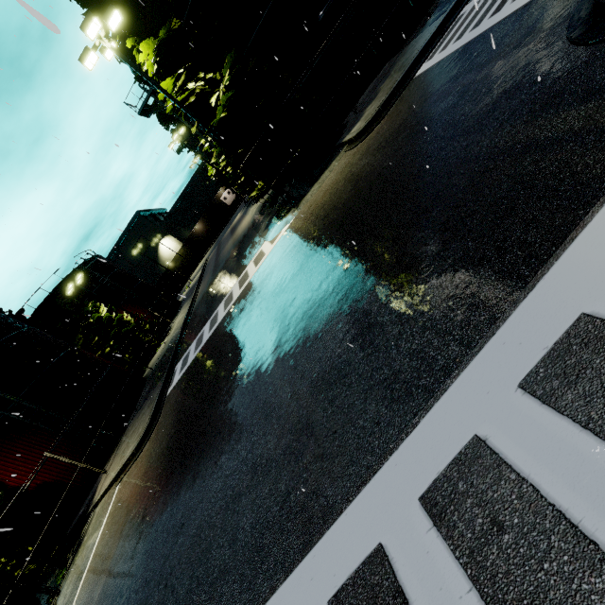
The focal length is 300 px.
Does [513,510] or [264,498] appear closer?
[513,510]

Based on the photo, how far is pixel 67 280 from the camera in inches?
1346

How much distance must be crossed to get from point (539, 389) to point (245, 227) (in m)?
30.6

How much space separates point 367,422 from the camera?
12.7ft

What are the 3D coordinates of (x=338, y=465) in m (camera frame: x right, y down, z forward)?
(0.46, 2.08, 3.86)

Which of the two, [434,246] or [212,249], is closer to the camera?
[434,246]

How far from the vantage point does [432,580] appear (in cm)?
243

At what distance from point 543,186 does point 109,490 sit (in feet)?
59.8

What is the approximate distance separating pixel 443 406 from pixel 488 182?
3.44 metres

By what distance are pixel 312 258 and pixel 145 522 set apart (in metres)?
8.63

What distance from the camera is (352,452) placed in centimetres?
380

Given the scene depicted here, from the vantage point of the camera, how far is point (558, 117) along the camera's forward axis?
411 cm

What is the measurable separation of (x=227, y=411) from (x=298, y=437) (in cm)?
357

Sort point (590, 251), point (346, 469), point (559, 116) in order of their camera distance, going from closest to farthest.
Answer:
point (590, 251) < point (346, 469) < point (559, 116)

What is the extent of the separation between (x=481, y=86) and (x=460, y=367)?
6.47m

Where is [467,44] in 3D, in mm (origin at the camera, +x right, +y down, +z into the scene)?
(4584, -7158, 8406)

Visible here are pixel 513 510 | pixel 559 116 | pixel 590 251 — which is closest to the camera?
pixel 513 510

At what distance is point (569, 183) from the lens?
3.41 m

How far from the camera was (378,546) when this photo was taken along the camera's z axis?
115 inches

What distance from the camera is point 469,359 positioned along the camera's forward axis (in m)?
3.22

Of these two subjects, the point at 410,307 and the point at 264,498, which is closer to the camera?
the point at 410,307

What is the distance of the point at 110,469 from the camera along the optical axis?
15.4 metres

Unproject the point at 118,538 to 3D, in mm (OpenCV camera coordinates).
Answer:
(-5627, 7218, 9258)
